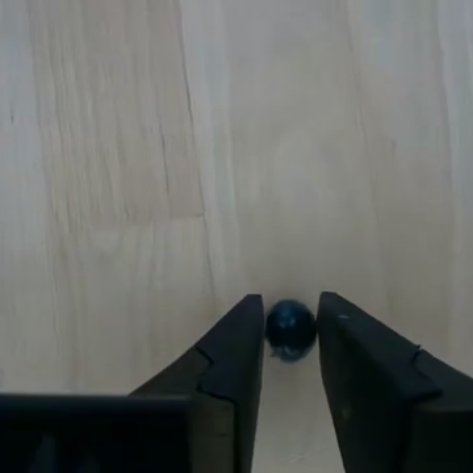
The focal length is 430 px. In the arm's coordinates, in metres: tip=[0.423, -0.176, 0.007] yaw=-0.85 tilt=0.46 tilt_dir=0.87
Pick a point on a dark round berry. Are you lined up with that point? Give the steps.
Dark round berry: at (289, 327)
Where the gripper would land: (281, 314)
Error right in the picture: about 0.002 m
Error up in the picture: about -0.003 m
Picture right, in the arm's axes = (cos(yaw), sin(yaw)) = (cos(-0.85), sin(-0.85)) = (0.660, -0.751)
Picture up, in the arm's axes = (-sin(yaw), cos(yaw)) = (0.751, 0.660)
Move = error right * picture right + error up * picture up = 0.002 * (0.660, -0.751) + (-0.003) * (0.751, 0.660) = (-0.001, -0.003) m
Target = tip + move = (0.423, -0.176) + (-0.001, -0.003) = (0.422, -0.179) m
Length of the move = sqrt((-0.001)^2 + (-0.003)^2) = 0.003 m
Lined up (within 0.02 m)? 0.003 < 0.02, so yes
